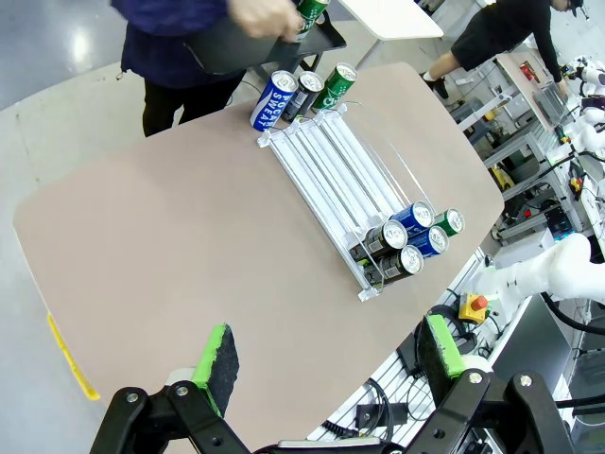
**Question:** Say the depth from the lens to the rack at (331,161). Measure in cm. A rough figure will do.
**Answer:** 72 centimetres

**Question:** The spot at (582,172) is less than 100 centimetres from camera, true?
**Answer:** No

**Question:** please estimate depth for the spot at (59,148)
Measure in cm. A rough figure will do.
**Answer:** 128 centimetres

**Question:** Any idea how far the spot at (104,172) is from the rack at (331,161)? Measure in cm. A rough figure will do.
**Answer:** 45 centimetres

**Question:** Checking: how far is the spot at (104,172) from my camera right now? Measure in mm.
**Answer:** 514 millimetres

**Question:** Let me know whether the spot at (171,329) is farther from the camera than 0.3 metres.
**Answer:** Yes

